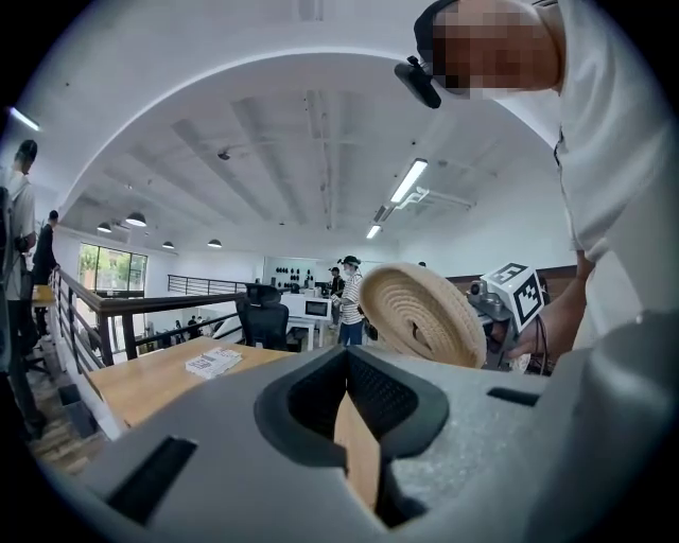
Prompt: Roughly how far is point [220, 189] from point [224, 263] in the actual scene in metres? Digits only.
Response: 2.93

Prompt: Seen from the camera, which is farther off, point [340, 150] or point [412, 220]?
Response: point [412, 220]

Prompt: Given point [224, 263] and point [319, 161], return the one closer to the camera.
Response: point [319, 161]

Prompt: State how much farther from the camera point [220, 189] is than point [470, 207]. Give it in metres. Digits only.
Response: 1.24

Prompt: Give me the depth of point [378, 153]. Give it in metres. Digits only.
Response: 2.36

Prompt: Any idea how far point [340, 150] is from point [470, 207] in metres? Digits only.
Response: 2.64

